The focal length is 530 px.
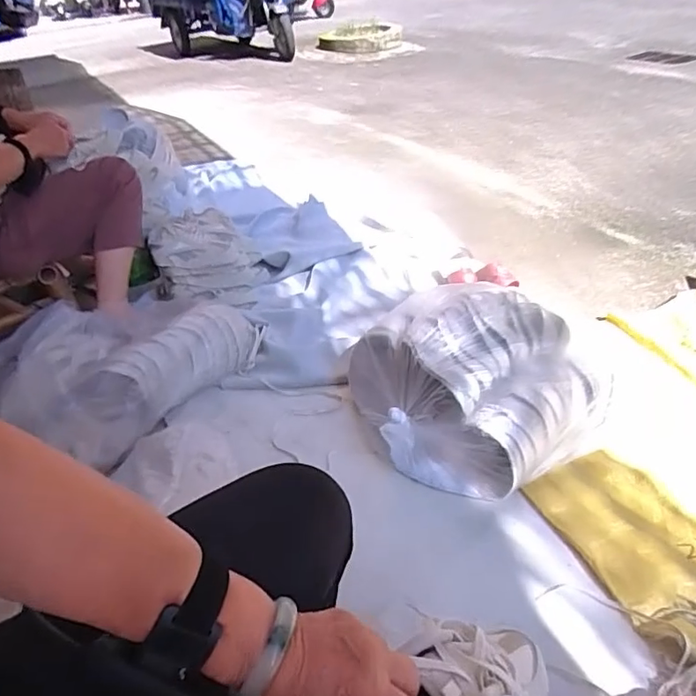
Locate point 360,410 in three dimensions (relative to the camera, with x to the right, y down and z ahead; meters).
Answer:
(0.026, 0.126, 1.066)

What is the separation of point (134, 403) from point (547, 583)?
0.794 meters

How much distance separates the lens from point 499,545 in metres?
0.846

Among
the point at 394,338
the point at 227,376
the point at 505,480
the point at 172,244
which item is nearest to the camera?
the point at 505,480

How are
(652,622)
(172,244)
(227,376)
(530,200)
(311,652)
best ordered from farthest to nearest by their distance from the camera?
(530,200) > (172,244) > (227,376) > (652,622) > (311,652)

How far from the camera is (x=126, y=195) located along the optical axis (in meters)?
1.270

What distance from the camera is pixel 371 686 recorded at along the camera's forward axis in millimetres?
325

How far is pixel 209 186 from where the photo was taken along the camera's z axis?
211.6 centimetres

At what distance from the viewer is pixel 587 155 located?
252.3 centimetres

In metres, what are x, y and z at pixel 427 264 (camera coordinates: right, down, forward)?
(0.243, -0.253, 1.625)

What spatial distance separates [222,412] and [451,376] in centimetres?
50.8

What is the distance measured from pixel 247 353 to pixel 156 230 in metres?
0.446

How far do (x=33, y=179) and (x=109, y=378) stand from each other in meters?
0.471

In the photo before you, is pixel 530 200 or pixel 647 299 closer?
pixel 647 299

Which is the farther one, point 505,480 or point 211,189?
point 211,189

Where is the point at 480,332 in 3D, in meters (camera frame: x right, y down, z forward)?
(0.236, -0.027, 0.951)

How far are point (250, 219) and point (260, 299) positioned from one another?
607 millimetres

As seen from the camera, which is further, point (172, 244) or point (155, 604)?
point (172, 244)

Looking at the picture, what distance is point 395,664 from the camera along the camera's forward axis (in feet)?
1.154

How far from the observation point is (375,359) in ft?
3.483

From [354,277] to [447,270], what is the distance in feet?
0.909

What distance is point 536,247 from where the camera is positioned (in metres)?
1.753

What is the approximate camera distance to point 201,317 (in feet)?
3.728
